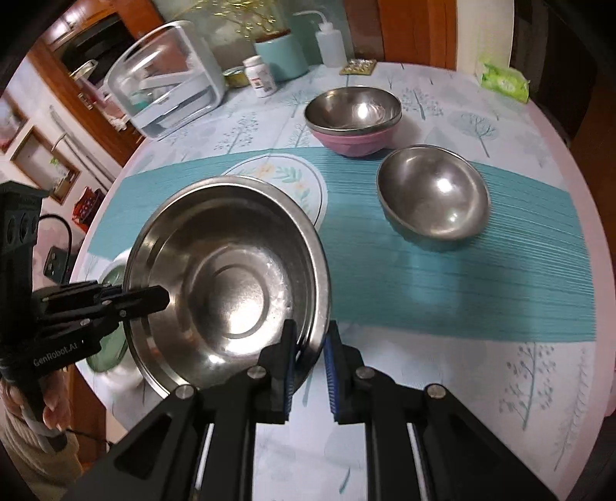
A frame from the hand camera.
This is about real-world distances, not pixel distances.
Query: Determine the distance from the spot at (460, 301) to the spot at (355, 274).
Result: 0.108 meters
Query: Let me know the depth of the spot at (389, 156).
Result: 0.201 meters
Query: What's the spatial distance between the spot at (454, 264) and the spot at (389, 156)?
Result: 0.124 meters
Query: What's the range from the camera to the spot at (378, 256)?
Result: 0.226 meters
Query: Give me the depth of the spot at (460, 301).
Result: 0.188 meters
